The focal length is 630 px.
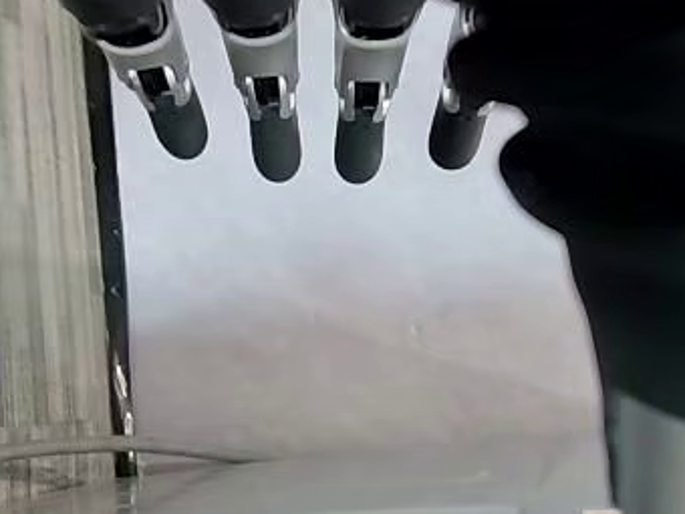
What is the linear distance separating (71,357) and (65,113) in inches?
14.11

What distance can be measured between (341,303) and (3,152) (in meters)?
0.493

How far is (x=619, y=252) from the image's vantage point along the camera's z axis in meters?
0.061

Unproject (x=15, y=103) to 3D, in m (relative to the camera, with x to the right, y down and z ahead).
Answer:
(-0.452, -0.212, 0.858)

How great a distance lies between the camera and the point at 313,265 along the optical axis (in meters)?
0.844

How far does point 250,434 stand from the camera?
85.2 centimetres

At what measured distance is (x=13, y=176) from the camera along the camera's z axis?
833 millimetres

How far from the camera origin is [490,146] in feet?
2.545

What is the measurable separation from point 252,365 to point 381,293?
0.210 metres

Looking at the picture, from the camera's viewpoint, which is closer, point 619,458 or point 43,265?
point 619,458

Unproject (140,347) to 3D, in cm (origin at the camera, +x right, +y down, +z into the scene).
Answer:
(-30.1, 13.4, 92.6)

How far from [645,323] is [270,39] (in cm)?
8.8

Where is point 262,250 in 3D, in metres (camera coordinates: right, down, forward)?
(-0.112, -0.009, 0.872)

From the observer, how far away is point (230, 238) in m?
0.893

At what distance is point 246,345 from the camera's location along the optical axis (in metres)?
0.867

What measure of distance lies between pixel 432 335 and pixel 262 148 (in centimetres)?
62.1

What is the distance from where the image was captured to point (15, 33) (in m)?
0.881

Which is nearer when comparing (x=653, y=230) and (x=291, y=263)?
(x=653, y=230)

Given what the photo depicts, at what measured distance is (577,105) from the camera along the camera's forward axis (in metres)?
0.060

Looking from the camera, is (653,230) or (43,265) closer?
(653,230)

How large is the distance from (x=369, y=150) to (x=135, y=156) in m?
0.857
